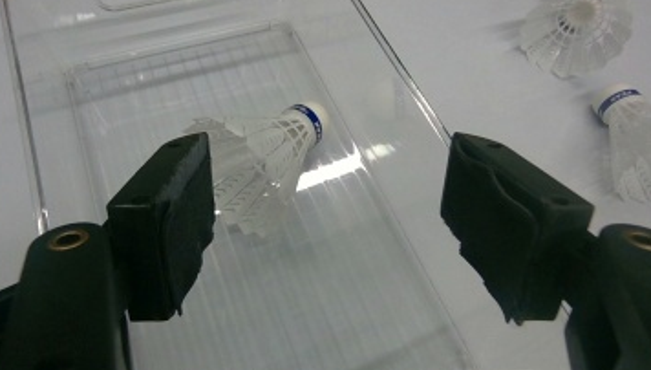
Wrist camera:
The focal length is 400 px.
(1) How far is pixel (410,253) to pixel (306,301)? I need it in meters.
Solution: 0.064 m.
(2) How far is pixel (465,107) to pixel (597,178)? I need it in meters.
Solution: 0.097 m.
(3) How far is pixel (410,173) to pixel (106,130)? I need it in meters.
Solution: 0.184 m.
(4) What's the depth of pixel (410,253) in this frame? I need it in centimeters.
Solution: 22.5 cm.
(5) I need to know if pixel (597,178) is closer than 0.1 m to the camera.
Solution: No.
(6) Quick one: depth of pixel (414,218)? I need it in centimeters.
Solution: 23.5 cm.
